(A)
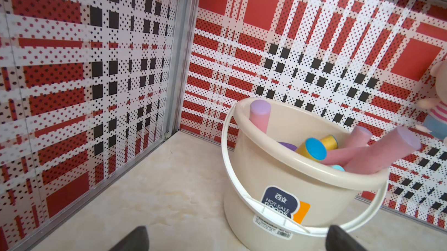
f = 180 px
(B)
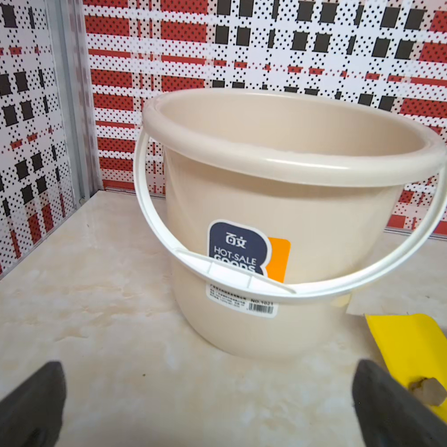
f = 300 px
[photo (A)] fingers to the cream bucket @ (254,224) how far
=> 167 millimetres
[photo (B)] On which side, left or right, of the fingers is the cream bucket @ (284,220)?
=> right
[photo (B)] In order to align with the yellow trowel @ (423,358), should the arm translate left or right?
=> right
